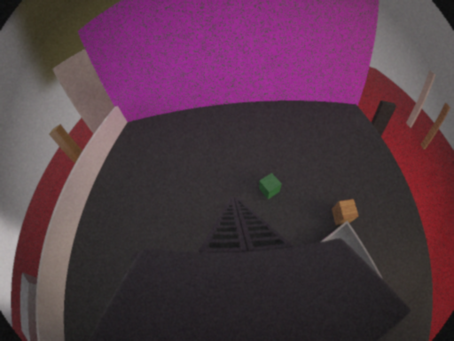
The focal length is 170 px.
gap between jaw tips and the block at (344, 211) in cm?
29.6 centimeters.
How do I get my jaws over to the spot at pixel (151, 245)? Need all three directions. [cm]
18.6 centimeters left; 19.8 centimeters down; 17.9 centimeters forward.
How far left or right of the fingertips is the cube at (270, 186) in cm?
9.8 centimeters right.
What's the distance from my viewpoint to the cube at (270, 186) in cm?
36.3 centimeters.
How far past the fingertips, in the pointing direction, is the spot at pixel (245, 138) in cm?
39.6 centimeters.
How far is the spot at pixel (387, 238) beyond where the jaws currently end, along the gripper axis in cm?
6.7 centimeters.
